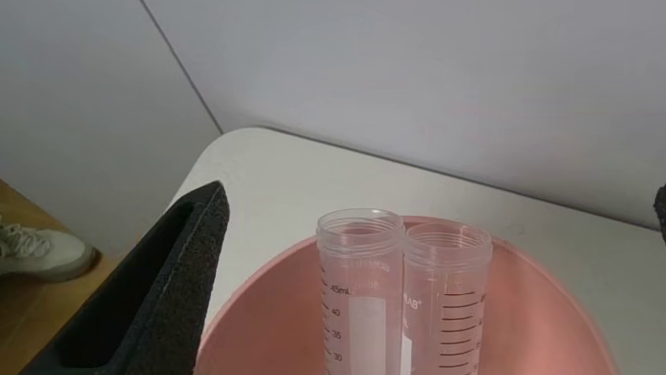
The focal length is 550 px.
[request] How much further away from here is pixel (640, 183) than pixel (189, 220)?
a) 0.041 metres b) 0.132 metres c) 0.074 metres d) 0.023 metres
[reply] b
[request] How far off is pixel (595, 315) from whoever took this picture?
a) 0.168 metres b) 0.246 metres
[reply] b
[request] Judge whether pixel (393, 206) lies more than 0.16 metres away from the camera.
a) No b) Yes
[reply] b
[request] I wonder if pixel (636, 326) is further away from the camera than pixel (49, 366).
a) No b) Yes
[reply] b
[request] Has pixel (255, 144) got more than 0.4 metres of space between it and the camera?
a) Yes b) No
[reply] b
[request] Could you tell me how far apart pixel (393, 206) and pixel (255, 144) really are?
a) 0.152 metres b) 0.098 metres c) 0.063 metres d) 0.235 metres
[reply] b
